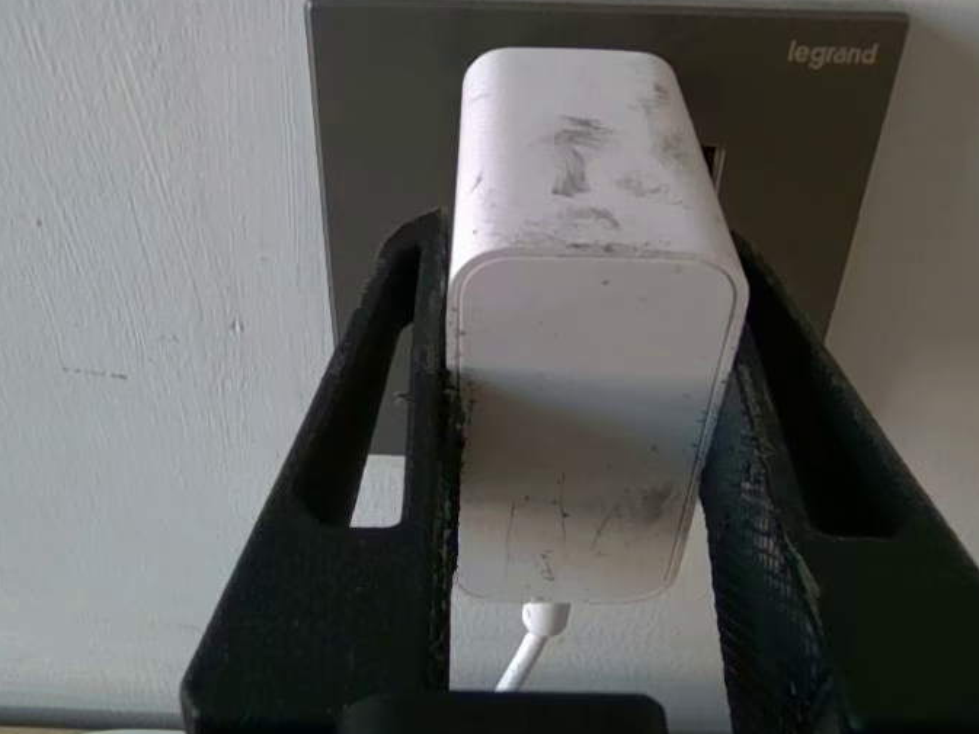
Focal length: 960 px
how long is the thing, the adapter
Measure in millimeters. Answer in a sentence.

The real-world length of the adapter comes to approximately 72 mm.

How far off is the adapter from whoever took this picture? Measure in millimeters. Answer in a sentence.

From the look of it, the adapter is 96 mm from the camera.

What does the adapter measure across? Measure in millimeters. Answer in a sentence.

The adapter measures 30 mm across.

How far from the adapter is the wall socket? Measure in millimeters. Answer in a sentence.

The direct distance between the wall socket and the adapter works out to 75 mm.

